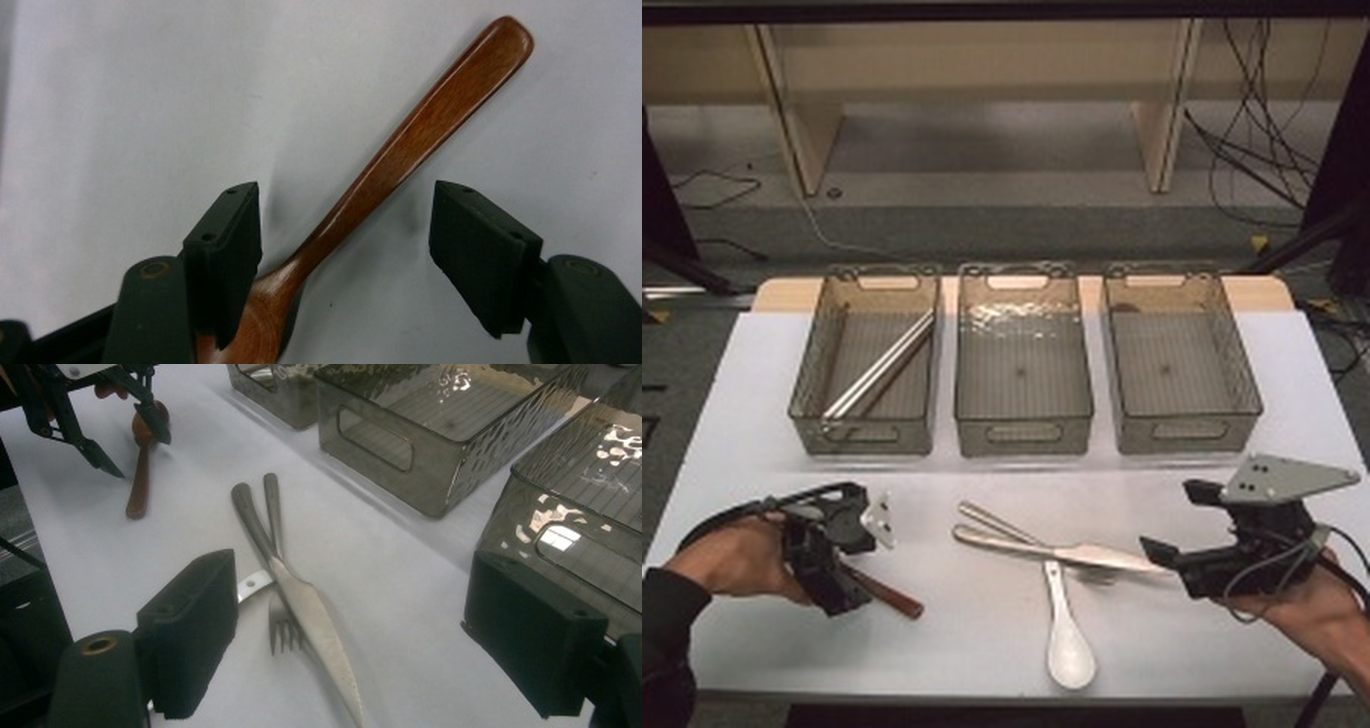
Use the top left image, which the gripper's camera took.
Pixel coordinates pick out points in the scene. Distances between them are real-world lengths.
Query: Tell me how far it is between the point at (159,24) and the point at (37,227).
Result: roughly 3.5 in
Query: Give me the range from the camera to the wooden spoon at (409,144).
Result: roughly 4.2 in
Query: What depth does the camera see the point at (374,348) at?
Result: roughly 4.8 in
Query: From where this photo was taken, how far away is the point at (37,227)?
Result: roughly 4.9 in
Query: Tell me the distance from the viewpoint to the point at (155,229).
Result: roughly 4.8 in
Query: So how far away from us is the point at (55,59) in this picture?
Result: roughly 4.5 in
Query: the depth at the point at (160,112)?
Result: roughly 4.5 in
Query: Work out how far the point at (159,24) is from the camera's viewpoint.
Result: roughly 4.4 in
